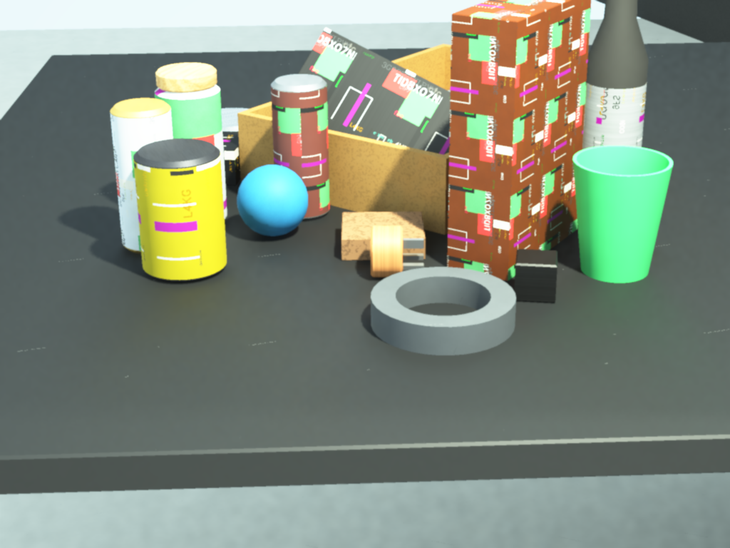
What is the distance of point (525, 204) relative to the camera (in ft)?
3.530

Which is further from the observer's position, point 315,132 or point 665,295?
point 315,132

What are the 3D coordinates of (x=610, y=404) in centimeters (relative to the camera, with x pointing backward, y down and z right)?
(-88.3, 9.2, 17.3)

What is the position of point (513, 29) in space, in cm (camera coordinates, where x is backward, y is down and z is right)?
(-99.4, -19.4, 11.8)

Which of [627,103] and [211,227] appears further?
[627,103]

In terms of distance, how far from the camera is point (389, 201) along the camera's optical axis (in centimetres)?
121.0

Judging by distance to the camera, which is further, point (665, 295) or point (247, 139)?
point (247, 139)

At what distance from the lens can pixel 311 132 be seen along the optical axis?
118.2 cm

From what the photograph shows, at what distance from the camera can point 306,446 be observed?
2.739 ft

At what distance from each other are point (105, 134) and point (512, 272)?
2.024 feet

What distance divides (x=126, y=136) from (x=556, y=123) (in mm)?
376

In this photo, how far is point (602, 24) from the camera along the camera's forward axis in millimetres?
1220

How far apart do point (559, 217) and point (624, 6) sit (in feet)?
0.727

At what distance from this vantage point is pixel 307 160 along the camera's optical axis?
3.908ft

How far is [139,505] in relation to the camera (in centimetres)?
216.1

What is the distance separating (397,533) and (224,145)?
3.179 feet

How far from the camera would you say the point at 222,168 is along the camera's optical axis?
3.908ft
